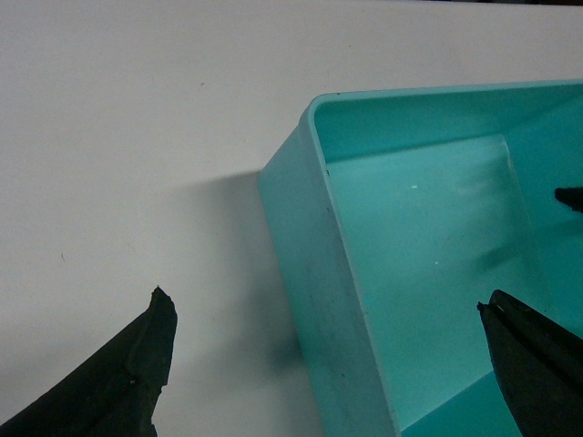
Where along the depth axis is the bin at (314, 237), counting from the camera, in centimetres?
Approx. 19.3 centimetres
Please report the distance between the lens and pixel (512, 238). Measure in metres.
Approx. 0.388 metres
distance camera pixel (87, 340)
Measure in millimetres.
Approx. 205 millimetres
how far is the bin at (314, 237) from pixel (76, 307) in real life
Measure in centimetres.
Approx. 13.9 centimetres
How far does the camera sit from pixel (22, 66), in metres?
Approx. 0.211 metres
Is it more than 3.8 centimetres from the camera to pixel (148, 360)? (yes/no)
Yes
